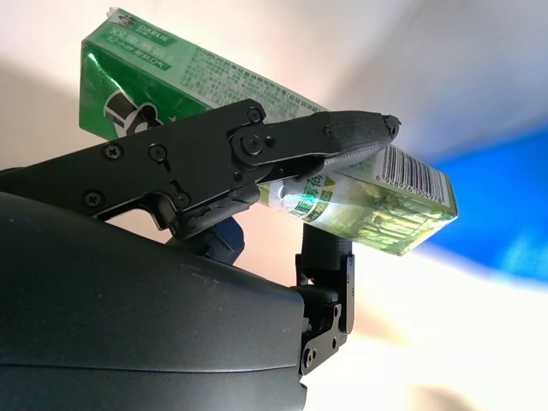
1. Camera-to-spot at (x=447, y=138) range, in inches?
9.4
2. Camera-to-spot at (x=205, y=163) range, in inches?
3.1
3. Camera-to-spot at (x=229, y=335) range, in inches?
2.9
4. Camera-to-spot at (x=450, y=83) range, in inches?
7.2
